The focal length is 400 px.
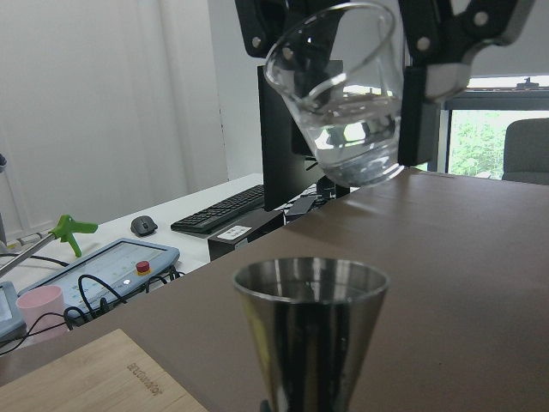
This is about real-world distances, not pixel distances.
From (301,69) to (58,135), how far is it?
2522mm

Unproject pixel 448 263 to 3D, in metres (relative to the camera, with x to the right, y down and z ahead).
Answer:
(0.302, 0.096, 0.697)

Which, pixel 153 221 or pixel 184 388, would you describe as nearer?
pixel 184 388

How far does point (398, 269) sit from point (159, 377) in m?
0.423

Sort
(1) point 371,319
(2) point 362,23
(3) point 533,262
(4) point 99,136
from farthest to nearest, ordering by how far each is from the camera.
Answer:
(4) point 99,136
(3) point 533,262
(2) point 362,23
(1) point 371,319

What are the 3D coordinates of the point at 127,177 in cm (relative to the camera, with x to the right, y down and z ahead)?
(-99.2, -20.9, 268.2)

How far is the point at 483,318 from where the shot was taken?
21.39 inches

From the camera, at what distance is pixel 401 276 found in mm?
664

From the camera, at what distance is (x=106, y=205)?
102.74 inches

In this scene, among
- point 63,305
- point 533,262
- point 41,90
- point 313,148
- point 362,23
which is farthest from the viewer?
point 41,90

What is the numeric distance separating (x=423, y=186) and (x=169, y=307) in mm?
785

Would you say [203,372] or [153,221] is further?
[153,221]

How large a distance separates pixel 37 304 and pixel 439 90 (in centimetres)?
78.2

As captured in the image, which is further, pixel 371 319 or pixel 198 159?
pixel 198 159

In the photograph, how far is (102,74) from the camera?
244.4cm

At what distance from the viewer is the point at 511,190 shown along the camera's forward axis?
1.030 m

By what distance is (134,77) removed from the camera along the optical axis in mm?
2569

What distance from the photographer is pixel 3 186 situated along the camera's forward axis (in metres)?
2.155

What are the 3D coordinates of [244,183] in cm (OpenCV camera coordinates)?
(-12.5, -10.4, 165.3)

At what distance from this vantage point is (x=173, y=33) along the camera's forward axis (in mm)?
2285

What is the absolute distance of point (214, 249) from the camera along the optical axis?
3.114 feet

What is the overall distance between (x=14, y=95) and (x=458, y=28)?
2.516 metres

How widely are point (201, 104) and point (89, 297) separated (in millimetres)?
1727
